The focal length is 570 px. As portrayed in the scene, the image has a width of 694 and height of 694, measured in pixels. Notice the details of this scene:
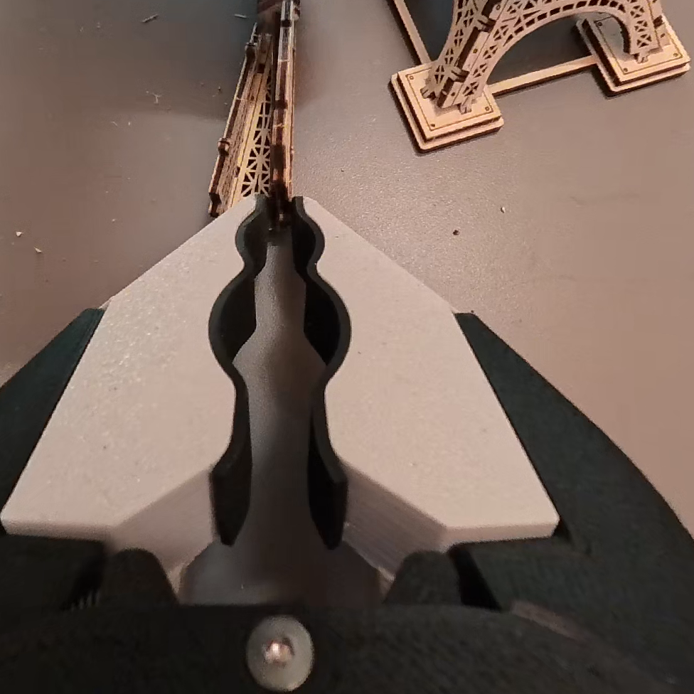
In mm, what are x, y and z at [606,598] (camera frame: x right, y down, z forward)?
(25, 24, 66)

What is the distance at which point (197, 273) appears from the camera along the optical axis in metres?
0.10

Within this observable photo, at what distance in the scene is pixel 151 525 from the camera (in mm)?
67

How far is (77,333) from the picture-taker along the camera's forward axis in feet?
0.28

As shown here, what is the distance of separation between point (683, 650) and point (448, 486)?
0.03 metres

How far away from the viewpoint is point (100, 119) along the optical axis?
0.15 m

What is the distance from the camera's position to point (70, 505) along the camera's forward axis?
6.6 centimetres

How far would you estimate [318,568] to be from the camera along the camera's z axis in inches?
5.66

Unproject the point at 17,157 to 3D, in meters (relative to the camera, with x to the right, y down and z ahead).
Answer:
(-0.095, -0.054, 0.147)

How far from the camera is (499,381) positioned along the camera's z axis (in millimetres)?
87

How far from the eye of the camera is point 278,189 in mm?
143

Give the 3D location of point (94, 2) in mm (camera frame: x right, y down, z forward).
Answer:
(-79, -107, 155)

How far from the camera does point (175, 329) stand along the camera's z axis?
89 mm
